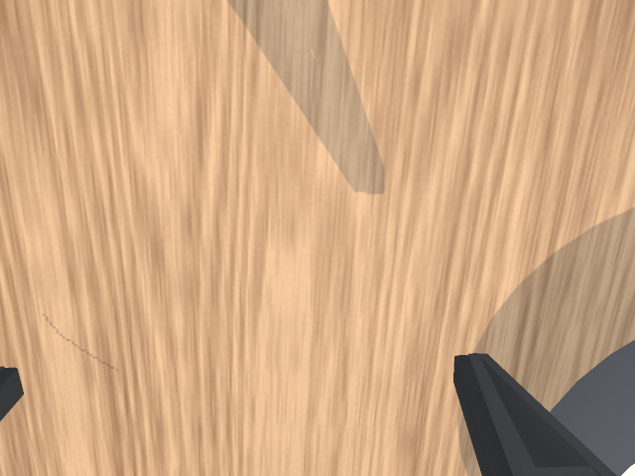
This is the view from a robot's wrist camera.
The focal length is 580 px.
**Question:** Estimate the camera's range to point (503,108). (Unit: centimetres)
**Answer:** 9.6 cm.

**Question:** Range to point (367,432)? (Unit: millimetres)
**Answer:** 123 mm.

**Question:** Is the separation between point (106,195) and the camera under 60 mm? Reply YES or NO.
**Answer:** NO.

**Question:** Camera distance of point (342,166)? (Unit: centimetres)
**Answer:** 10.2 cm.

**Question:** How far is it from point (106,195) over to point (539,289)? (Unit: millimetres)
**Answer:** 82 mm.

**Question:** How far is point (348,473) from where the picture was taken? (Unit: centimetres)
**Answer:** 12.8 cm.

